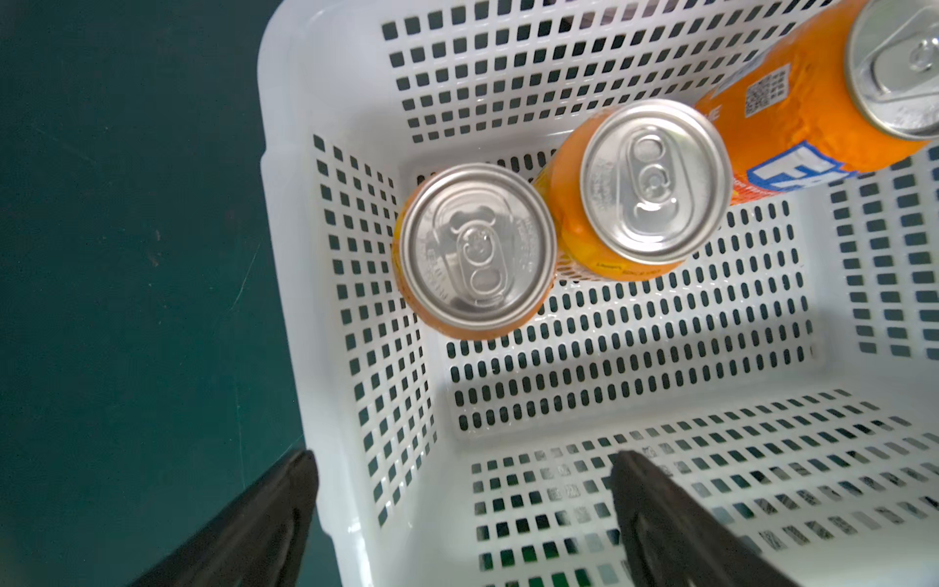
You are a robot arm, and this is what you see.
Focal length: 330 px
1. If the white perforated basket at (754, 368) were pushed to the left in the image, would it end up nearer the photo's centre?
yes
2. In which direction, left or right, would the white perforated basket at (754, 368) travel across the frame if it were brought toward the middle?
left
